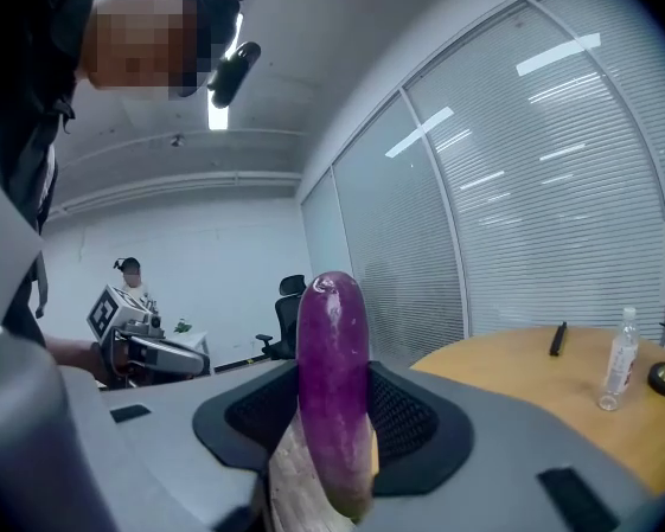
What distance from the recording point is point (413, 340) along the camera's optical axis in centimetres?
124.6

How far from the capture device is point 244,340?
2423mm

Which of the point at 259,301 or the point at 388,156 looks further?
the point at 259,301

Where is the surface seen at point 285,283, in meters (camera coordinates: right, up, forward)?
(-0.457, -0.169, 1.688)

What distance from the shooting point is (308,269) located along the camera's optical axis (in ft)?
9.528

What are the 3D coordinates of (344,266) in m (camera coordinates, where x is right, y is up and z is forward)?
(0.130, 0.001, 1.971)

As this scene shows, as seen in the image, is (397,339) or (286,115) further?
(286,115)

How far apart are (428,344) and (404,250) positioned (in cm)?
70.2

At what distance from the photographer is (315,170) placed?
2219mm

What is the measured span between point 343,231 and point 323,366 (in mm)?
1875

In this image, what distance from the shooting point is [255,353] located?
2453 mm

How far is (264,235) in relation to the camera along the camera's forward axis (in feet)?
8.961

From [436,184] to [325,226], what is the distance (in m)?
1.492

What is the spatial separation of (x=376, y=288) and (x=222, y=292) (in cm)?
218.8

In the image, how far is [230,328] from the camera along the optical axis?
236.8cm

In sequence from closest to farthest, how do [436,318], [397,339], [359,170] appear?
[436,318], [397,339], [359,170]

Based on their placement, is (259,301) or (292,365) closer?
(292,365)

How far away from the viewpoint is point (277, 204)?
286.5 centimetres

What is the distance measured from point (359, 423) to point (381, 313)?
5.123 feet

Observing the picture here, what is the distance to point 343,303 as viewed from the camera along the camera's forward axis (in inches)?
3.79

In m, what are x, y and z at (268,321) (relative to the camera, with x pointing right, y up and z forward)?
(-0.987, -0.849, 2.594)

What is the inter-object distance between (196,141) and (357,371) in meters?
3.225

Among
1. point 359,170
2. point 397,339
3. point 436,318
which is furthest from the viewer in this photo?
point 359,170
